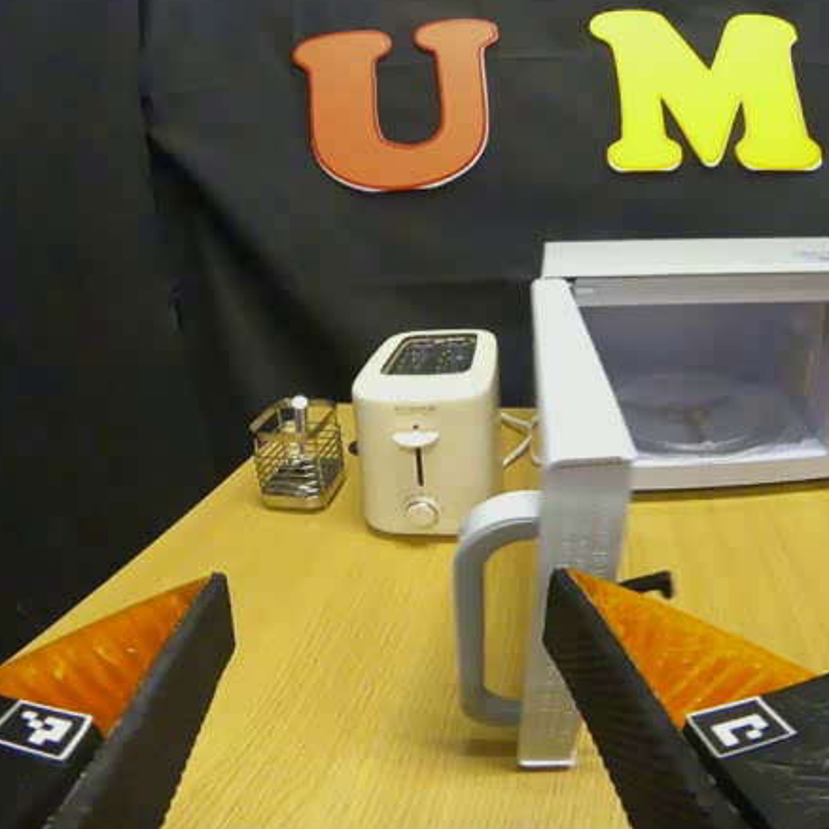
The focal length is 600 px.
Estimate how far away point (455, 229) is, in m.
0.821
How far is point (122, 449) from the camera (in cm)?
79.4
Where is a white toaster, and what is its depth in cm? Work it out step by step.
Position in the image: (423, 388)
Edge pixels: (356, 435), (496, 430)
Size in pixels = √((496 − 356)² + (435 − 430)²) = 140 px
Real size ≈ 11.1 cm
Depth = focal length × real size / size in pixels = 600 × 11.1 / 140 = 47.6 cm
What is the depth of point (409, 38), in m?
0.784
